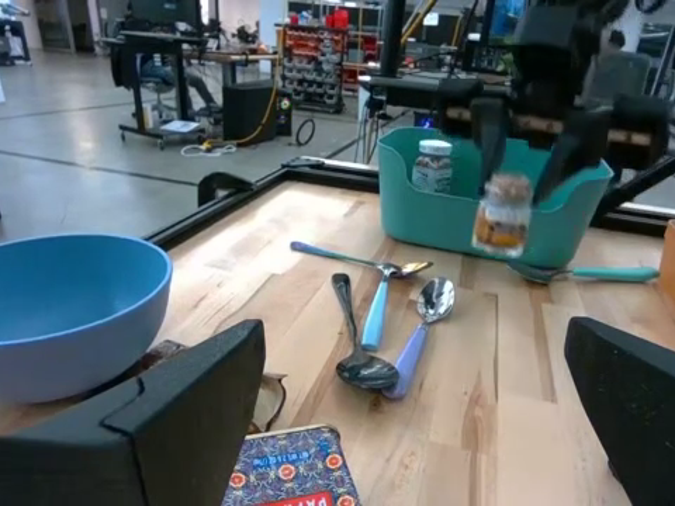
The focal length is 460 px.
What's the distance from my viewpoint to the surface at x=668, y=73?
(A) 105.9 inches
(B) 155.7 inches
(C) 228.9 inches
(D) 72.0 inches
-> (B) 155.7 inches
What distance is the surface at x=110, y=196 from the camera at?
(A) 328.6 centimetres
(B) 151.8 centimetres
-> (A) 328.6 centimetres
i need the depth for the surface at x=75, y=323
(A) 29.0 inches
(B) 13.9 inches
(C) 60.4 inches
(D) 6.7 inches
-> (B) 13.9 inches
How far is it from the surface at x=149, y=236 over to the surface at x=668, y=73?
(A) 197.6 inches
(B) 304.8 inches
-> (A) 197.6 inches
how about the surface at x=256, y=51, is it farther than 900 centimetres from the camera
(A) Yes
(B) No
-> (B) No
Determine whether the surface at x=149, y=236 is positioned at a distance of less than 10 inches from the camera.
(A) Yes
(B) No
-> (B) No
